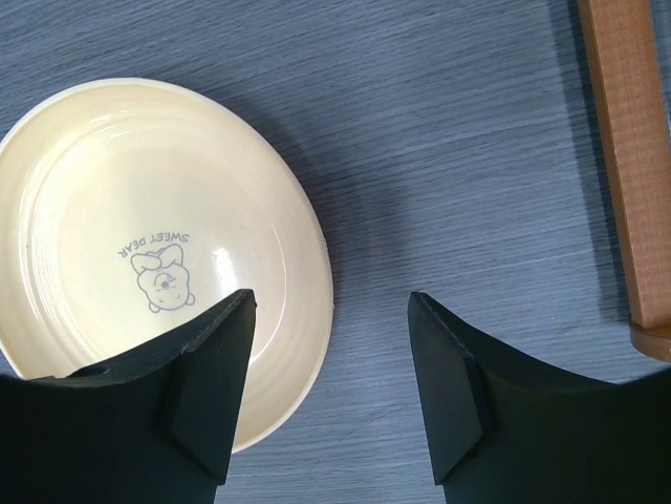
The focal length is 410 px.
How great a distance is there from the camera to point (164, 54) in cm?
20.6

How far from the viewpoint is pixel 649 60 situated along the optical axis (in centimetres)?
15.1

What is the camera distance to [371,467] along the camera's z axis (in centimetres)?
23.3

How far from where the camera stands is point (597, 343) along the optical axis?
0.20 metres

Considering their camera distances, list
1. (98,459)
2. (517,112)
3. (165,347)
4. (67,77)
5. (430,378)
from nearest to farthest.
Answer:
(98,459) → (165,347) → (430,378) → (517,112) → (67,77)

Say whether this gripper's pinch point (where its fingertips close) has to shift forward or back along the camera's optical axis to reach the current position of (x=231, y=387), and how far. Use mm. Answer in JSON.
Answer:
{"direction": "back", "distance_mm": 30}

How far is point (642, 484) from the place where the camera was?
4.1 centimetres

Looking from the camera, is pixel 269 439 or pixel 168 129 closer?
pixel 168 129

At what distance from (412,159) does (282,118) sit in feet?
0.22

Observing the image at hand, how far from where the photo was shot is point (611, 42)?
15.1 cm

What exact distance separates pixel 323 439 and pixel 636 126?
213mm

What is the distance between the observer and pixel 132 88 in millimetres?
185

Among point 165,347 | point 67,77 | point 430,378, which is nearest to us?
point 165,347

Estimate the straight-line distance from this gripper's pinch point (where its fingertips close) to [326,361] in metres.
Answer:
0.09

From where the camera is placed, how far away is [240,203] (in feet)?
0.69

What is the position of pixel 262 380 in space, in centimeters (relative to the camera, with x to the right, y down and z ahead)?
(-4.1, 7.0, 22.4)

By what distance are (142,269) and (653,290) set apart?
0.25 m

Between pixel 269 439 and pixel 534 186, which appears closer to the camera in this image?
pixel 534 186

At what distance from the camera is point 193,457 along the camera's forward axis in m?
0.09

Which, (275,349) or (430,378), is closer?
(430,378)

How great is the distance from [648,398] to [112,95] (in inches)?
8.68

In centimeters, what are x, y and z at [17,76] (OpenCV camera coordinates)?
(-17.5, -9.6, 22.2)

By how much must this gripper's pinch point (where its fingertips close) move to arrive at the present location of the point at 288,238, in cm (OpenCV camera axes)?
(-2.1, -2.4, 5.7)

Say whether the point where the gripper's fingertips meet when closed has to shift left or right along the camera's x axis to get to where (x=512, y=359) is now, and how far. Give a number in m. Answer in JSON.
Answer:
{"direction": "right", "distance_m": 0.040}

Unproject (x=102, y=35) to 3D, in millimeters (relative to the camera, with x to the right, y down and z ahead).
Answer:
(-121, -111, 209)

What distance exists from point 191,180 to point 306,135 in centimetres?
6.4

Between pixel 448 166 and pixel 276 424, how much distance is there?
5.99 inches
